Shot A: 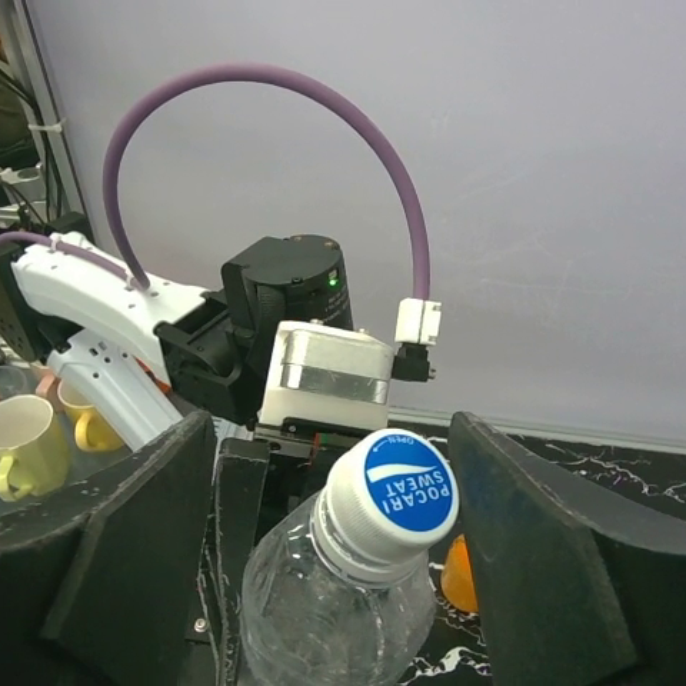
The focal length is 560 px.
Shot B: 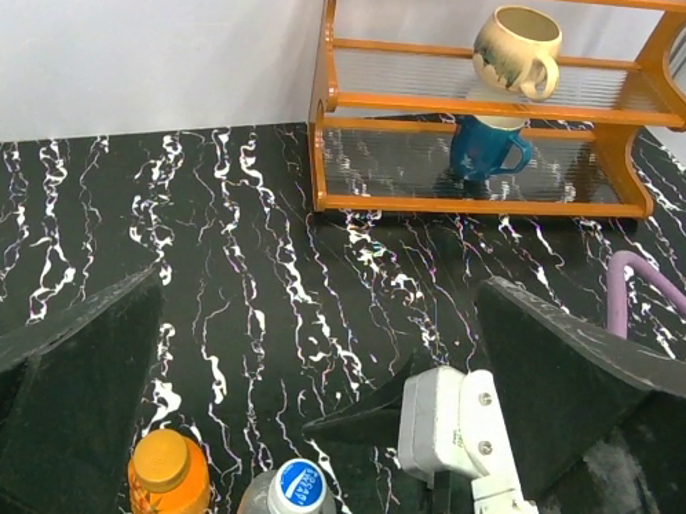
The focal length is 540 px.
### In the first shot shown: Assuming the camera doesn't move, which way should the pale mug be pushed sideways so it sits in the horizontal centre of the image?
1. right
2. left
1

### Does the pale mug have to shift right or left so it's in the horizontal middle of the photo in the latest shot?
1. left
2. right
1

